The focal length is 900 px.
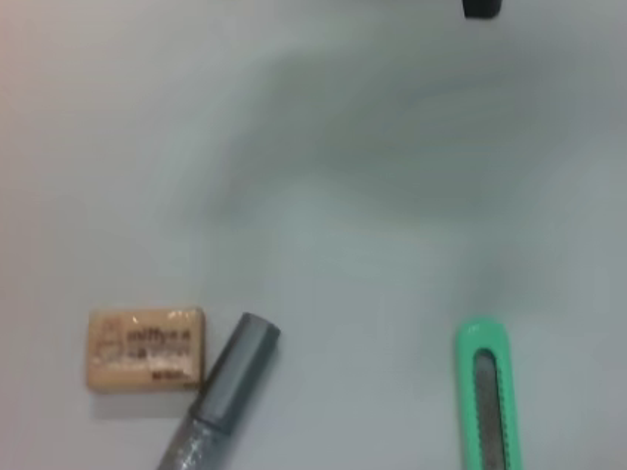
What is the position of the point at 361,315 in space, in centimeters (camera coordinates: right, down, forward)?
(1.4, 2.4, 27.0)

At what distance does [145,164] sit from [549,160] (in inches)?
5.04

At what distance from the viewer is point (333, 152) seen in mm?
287

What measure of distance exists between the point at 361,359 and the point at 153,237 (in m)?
0.074

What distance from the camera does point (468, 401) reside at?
0.257 metres

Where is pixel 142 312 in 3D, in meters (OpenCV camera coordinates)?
(-0.049, 0.022, 0.259)

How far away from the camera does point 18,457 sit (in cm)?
25.9

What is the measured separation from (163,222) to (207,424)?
0.067 metres

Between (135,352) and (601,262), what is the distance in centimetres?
14.1

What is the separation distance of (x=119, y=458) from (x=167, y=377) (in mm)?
28

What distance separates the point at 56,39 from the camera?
11.85 inches

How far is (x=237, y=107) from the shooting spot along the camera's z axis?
0.293m

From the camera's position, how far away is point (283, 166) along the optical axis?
286 millimetres

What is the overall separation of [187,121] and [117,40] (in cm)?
3.9

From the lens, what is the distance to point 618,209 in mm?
280

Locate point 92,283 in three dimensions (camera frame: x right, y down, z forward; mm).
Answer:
(-67, 15, 274)

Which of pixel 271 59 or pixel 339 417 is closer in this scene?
pixel 339 417

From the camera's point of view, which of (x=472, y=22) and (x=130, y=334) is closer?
(x=130, y=334)

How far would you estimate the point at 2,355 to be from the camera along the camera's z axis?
268 mm

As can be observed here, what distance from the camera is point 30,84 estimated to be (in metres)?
0.296
